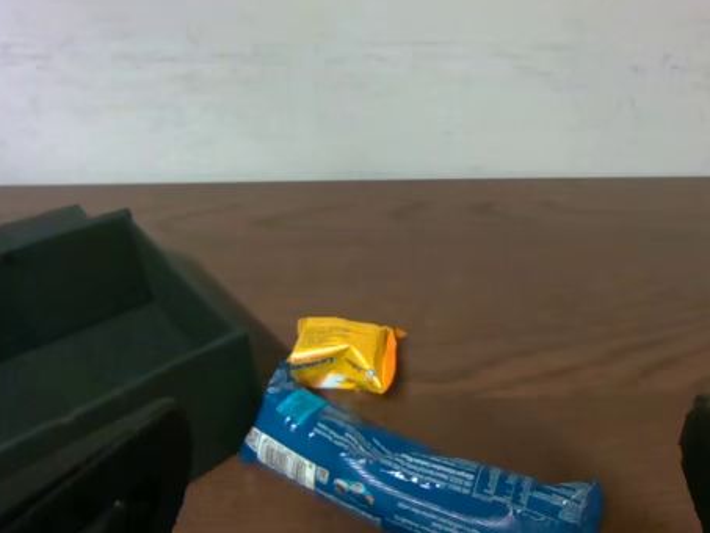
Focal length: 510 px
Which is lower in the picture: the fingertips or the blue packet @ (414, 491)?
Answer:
the blue packet @ (414, 491)
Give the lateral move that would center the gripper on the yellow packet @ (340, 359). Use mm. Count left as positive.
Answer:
57
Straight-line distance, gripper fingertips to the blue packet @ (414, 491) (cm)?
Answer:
14.6
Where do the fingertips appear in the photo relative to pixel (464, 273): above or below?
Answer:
below
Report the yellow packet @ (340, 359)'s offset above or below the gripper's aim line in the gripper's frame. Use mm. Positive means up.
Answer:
-118
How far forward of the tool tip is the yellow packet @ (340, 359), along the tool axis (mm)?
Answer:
180
